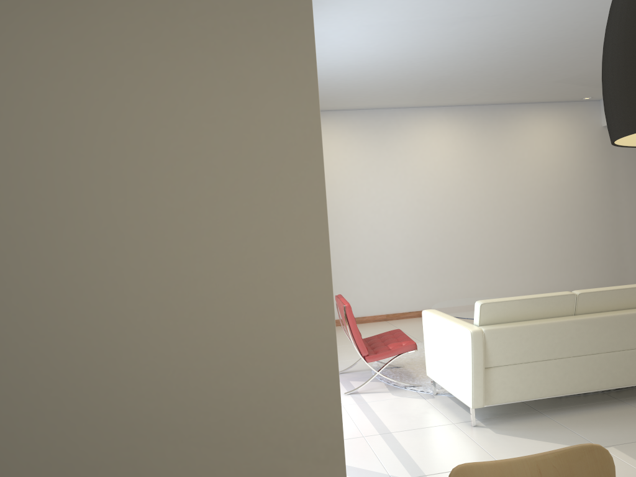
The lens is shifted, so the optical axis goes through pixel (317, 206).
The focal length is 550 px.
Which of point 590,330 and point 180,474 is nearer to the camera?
point 180,474

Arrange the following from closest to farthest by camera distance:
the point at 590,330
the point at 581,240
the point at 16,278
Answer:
the point at 16,278
the point at 590,330
the point at 581,240

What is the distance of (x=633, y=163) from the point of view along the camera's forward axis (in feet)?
29.6

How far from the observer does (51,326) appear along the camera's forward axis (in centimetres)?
200

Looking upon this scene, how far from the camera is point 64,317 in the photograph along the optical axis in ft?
6.60

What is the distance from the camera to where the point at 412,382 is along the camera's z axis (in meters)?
5.17

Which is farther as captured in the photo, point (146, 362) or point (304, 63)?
point (304, 63)

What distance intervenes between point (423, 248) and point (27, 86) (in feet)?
22.9

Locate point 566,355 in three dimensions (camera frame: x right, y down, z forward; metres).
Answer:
(1.84, 1.11, 4.08)

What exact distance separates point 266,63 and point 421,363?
4432 mm

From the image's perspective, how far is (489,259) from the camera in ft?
28.0

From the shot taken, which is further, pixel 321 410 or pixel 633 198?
pixel 633 198

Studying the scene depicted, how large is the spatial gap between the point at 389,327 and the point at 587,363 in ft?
12.5

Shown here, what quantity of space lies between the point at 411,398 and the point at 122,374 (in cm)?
328

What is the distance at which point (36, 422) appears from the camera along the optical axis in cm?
198

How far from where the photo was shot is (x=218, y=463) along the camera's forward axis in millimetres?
2087

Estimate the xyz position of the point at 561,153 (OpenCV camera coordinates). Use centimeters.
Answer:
(390, -85, 881)

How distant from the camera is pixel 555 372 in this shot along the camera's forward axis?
408cm

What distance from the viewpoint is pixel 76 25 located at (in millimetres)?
2051

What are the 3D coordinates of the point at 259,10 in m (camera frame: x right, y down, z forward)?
(-0.23, -0.77, 2.17)

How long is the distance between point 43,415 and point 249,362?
76 cm

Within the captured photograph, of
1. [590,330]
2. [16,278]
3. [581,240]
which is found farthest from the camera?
[581,240]

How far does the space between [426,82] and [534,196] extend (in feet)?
10.2
